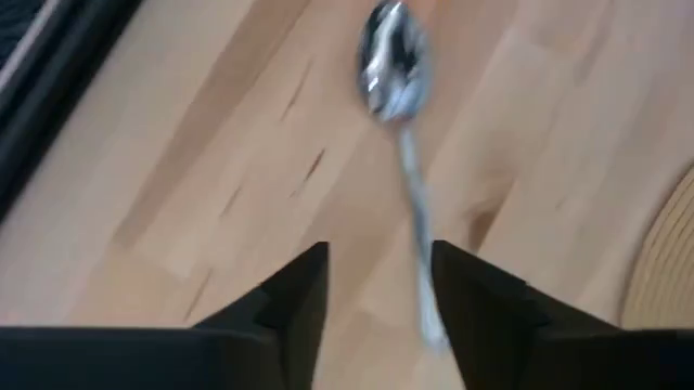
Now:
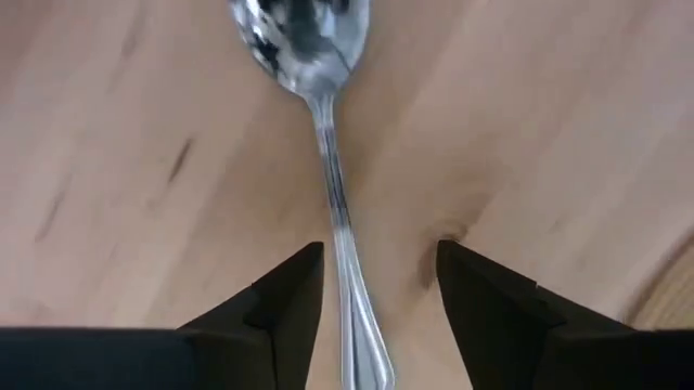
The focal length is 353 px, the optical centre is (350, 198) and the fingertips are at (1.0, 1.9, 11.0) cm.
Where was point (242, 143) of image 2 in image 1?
[352, 156]
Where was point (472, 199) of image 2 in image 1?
[499, 187]
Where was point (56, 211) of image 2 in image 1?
[235, 199]
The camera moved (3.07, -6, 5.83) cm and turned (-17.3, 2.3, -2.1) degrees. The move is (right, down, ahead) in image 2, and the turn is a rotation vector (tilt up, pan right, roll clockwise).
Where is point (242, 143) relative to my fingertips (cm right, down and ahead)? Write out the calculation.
In image 1: (352, 156)
Lens distortion: small
With the camera's turn undone = (352, 156) rotated by (17.3, -2.3, 2.1) degrees = (341, 40)
Disparity in y = 40 - 143 = -103 px
Pixels from centre = 40 - 198 = -158 px
Depth = (focal length × move down - pixels from centre × move ahead) / disparity = (353 × (-6) - (-158) × 5.83) / (-103) = (-2118 - (-921.14)) / (-103) = -1196.86 / (-103) = 11.6 cm
Right of the camera = (x - centre x) × depth / focal length = (242 - 350) × 11.6 / 353 = -3.5 cm
Down from the camera = (y - centre y) × depth / focal length = (143 - 198) × 11.6 / 353 = -1.8 cm
Offset = (right, down, depth) - fingertips = (-3.5, -1.8, 11.6) - (1.0, 1.9, 11.0) = (-4.5, -3.7, 0.6) cm
Between the fingers? no
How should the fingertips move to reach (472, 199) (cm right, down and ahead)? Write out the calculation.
In image 1: (499, 187)
Lens distortion: small
With the camera's turn undone = (499, 187) rotated by (17.3, -2.3, 2.1) degrees = (492, 83)
Disparity in y = 83 - 199 = -116 px
Pixels from centre = 83 - 198 = -115 px
Depth = (focal length × move down - pixels from centre × move ahead) / disparity = (353 × (-6) - (-115) × 5.83) / (-116) = (-2118 - (-670.45)) / (-116) = -1447.55 / (-116) = 12.5 cm
Right of the camera = (x - centre x) × depth / focal length = (472 - 350) × 12.5 / 353 = 4.3 cm
Down from the camera = (y - centre y) × depth / focal length = (199 - 198) × 12.5 / 353 = 0.0 cm
Offset = (right, down, depth) - fingertips = (4.3, 0.0, 12.5) - (1.0, 1.9, 11.0) = (3.3, -1.9, 1.5) cm
Between the fingers? no
